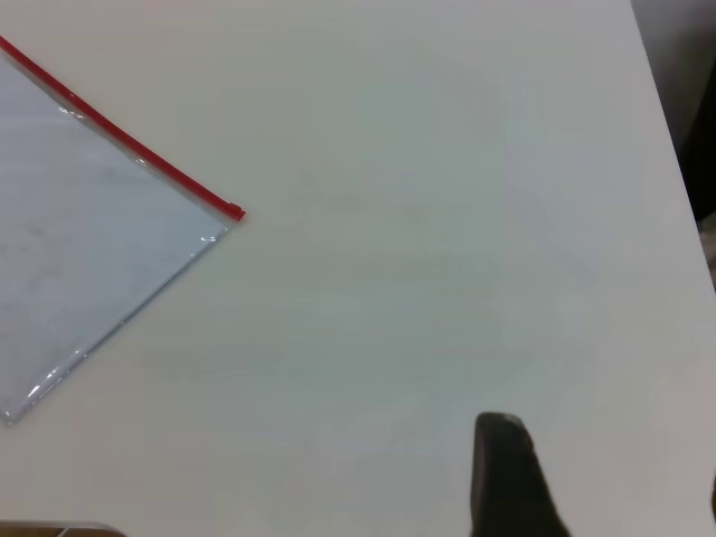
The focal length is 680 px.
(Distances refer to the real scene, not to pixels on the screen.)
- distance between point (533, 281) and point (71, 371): 0.360 metres
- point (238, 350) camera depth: 0.517 metres
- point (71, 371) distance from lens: 0.509 metres
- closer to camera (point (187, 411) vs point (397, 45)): point (187, 411)
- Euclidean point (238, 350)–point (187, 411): 0.057 metres
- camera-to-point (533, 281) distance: 0.543 metres
